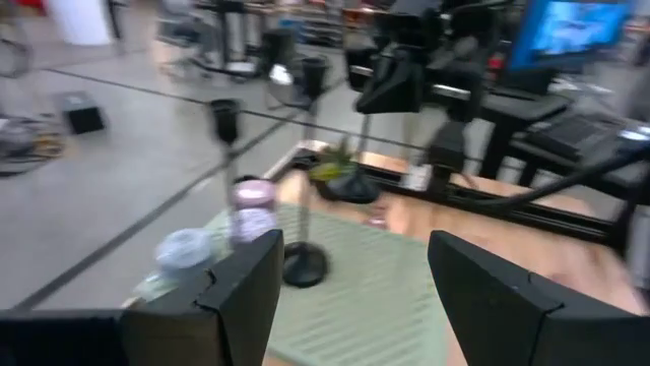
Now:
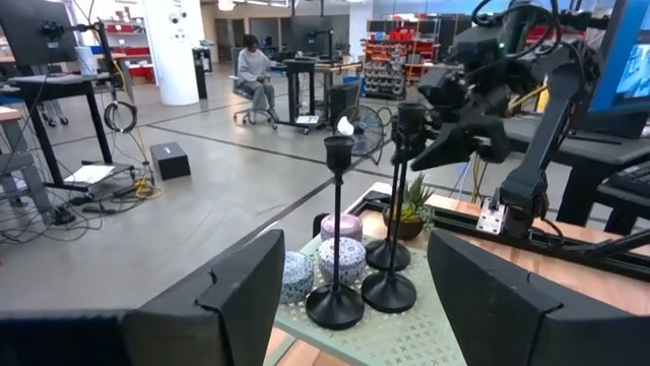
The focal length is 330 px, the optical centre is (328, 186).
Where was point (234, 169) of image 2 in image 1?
[158, 122]
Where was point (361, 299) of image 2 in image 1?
hidden
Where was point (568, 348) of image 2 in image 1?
on the gripper
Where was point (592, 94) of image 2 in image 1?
[511, 51]
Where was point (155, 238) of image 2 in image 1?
[69, 202]
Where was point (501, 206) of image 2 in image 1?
[426, 164]
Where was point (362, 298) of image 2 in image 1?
hidden
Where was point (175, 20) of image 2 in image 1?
out of view
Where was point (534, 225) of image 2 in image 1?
[454, 180]
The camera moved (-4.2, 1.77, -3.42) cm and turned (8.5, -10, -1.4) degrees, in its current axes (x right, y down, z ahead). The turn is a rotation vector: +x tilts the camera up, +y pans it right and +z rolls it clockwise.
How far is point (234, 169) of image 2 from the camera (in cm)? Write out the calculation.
Same point in image 1: (158, 122)
Lens distortion: small
Without the rotation = (158, 122) rotated by (-8.5, 10, 1.4) degrees = (229, 171)
Parallax in x = 229 - 234 = -5 px, too small to triangulate
Depth by eye ≈ 299.3 cm
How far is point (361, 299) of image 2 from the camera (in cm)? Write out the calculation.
Same point in image 1: hidden, so can't triangulate
Depth by eye ≈ 40.1 cm
